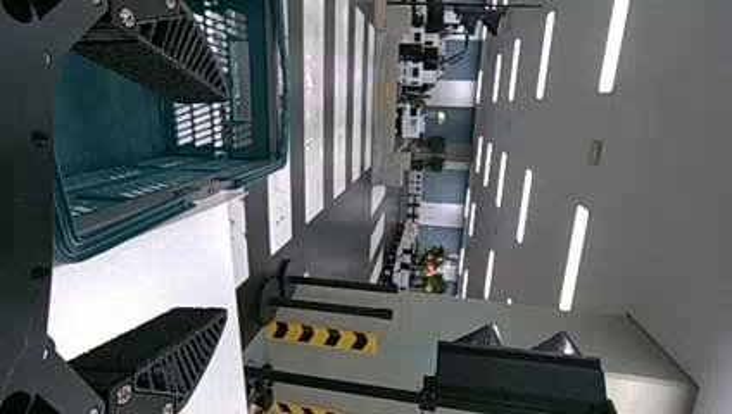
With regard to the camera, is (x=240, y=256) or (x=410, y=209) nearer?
(x=240, y=256)

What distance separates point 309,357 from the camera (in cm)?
263.3

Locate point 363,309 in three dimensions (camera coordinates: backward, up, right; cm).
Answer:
(-247.5, -69.1, -1.8)

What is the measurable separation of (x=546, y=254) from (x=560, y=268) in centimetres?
56.4

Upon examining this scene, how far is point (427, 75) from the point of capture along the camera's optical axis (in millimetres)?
9189

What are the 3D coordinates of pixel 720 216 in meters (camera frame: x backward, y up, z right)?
(-2.097, -0.064, 2.002)

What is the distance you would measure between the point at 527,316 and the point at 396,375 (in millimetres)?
1132

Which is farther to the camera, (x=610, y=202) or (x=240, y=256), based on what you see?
(x=610, y=202)

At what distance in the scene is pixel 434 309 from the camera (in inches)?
116.12

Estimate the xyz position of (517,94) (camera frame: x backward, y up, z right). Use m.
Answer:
(-7.376, 2.206, 2.982)

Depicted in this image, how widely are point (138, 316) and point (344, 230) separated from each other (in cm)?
447.7

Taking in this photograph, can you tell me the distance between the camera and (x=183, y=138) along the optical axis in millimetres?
464

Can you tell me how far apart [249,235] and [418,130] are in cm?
733.3

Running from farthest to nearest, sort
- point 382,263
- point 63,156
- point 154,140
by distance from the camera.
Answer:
point 382,263 > point 154,140 > point 63,156

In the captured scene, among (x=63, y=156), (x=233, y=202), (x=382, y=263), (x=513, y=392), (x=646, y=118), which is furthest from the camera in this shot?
(x=382, y=263)

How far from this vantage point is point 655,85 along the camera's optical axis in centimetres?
280.1

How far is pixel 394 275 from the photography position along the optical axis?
932.1cm

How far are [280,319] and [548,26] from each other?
5636mm

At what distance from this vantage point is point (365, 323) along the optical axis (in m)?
2.703

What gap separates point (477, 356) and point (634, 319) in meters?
1.906

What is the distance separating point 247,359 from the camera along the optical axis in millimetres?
2406

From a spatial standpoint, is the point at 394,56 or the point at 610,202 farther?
the point at 394,56

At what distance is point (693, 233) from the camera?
228.9 centimetres
